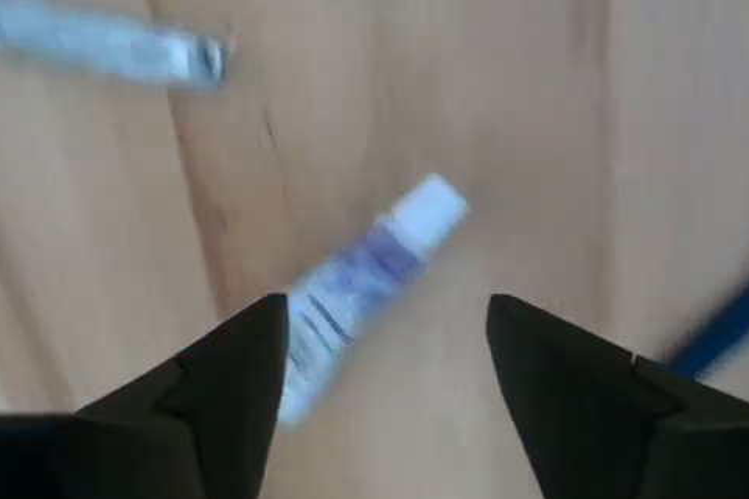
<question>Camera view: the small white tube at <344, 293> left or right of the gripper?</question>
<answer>Left, no doubt.</answer>
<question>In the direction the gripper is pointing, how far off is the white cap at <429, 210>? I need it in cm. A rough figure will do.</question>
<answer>About 6 cm.</answer>
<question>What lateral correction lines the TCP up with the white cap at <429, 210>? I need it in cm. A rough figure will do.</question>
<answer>Best guess: 2 cm right.</answer>
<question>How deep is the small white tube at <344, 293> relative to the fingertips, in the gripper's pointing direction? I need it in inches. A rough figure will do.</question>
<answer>Roughly 2 in.</answer>
